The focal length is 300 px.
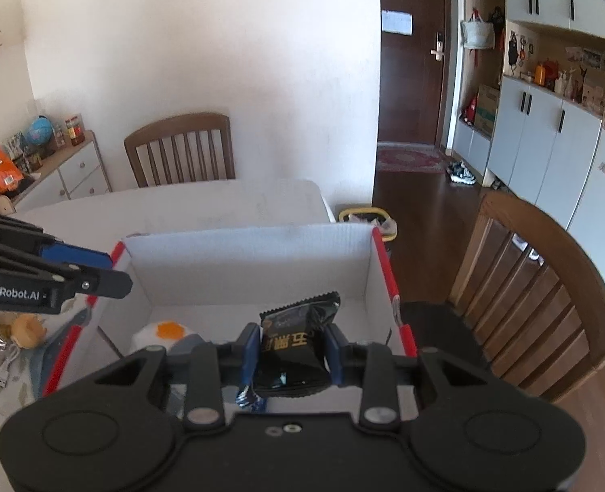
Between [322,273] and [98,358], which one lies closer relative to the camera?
[98,358]

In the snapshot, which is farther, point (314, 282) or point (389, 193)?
point (389, 193)

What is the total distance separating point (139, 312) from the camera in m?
0.314

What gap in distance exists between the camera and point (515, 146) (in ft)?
5.413

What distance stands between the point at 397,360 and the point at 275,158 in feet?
4.137

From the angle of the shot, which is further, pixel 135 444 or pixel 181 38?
pixel 181 38

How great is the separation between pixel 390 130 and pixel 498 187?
3.936ft

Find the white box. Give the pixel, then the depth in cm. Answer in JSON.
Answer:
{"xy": [252, 258], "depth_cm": 31.4}

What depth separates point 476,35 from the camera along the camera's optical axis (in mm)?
1807

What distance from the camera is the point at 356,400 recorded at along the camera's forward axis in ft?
0.841

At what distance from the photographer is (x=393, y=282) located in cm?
23.4

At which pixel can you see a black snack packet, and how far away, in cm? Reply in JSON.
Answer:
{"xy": [298, 339], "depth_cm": 12.4}

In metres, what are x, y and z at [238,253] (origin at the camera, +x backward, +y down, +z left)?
(-0.310, 0.008, 0.067)

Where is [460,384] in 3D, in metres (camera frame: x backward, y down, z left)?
(-0.070, 0.039, -0.045)

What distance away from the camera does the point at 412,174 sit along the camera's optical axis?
234.2 centimetres

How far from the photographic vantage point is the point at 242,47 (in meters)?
0.961

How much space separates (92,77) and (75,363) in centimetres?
135.4

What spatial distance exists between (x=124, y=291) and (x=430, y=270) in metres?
1.539

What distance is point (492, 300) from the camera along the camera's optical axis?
1.967ft
